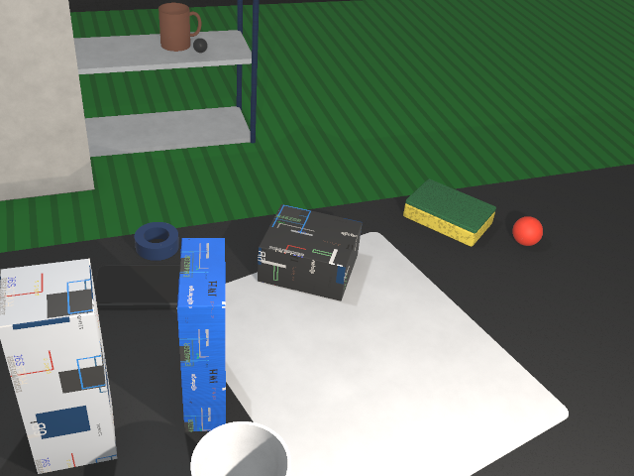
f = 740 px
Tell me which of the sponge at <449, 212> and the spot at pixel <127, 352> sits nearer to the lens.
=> the spot at pixel <127, 352>
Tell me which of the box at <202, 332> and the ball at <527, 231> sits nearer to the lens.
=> the box
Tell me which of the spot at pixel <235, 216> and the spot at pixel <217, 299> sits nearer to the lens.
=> the spot at pixel <217, 299>
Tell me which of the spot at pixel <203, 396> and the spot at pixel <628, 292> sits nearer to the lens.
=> the spot at pixel <203, 396>
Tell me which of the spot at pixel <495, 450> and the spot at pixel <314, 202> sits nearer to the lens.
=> the spot at pixel <495, 450>
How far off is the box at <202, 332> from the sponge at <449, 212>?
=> around 18.5 in
